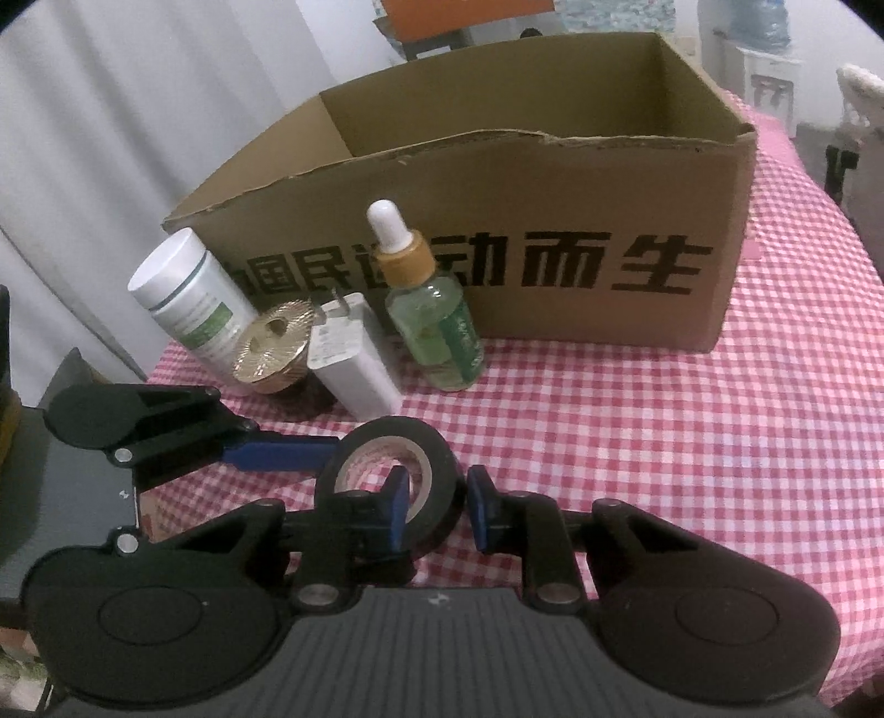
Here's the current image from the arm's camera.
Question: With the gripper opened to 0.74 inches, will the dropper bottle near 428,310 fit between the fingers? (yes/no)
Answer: No

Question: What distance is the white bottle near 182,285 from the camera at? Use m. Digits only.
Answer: 0.188

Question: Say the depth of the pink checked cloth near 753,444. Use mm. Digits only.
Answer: 138

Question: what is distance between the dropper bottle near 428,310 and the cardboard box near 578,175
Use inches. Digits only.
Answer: 3.1

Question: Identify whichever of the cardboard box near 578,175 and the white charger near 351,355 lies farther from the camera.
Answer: white charger

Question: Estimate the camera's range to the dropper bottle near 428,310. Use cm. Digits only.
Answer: 16.4

